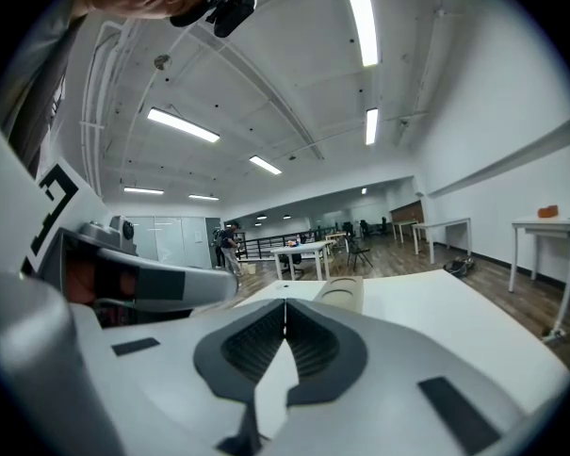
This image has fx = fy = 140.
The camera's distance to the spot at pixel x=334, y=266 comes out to 3.35 meters.
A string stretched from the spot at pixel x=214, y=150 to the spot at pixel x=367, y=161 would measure 4.61 meters.
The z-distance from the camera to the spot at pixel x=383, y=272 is 2.29 meters.
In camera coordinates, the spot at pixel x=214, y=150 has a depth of 3.48 meters.
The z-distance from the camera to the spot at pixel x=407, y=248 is 3.42 meters.
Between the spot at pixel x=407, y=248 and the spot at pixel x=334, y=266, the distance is 2.42 meters.
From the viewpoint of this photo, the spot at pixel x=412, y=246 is 3.51 meters away.
